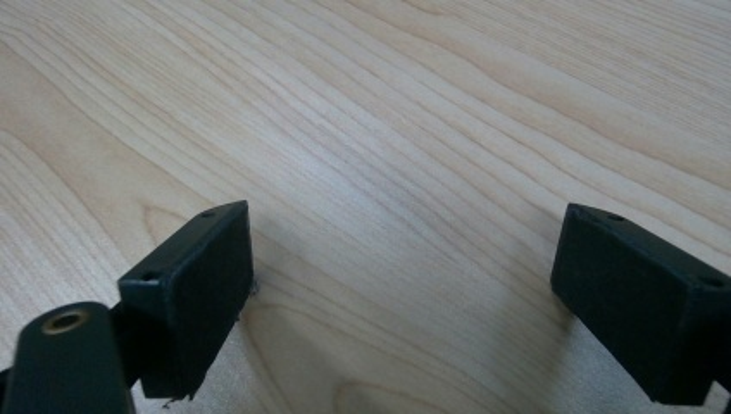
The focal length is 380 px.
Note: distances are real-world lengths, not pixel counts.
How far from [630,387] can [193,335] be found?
0.323 feet

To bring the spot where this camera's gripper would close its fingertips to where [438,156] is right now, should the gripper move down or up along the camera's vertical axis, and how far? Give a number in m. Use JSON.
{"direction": "up", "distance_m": 0.023}

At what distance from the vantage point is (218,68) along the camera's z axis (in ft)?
0.453

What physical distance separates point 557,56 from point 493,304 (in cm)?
10.0

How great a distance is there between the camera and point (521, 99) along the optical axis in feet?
0.427

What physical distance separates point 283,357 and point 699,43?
0.604 ft

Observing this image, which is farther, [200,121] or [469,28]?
[469,28]

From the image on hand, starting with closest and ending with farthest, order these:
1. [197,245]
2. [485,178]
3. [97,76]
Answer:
[197,245], [485,178], [97,76]

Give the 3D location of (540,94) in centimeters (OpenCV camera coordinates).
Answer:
(6.2, -4.0, 13.1)

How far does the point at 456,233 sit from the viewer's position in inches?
4.23

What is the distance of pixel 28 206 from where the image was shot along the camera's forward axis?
0.368 ft

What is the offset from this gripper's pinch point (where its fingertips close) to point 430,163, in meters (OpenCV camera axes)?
(0.012, -0.020, 0.006)

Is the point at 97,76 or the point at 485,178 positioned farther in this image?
the point at 97,76

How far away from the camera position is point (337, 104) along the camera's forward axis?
12.9 centimetres

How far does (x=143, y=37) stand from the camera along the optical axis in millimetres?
146

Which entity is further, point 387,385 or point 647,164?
point 647,164

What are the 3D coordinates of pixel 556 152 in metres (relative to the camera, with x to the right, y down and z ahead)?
(0.061, -0.017, 0.120)

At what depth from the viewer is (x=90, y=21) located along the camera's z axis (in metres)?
0.151

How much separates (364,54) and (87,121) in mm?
100

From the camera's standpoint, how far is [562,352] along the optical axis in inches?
3.64

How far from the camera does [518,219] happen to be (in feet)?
0.358

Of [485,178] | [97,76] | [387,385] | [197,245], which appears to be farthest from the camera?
[97,76]

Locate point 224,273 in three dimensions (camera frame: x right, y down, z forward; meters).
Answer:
(-0.029, 0.014, 0.076)

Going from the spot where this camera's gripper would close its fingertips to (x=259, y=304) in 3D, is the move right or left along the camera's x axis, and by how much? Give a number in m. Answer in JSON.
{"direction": "left", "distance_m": 0.037}

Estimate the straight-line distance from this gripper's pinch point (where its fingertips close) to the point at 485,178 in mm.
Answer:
32

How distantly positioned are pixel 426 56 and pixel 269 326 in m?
0.109

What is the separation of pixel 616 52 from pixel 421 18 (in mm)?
75
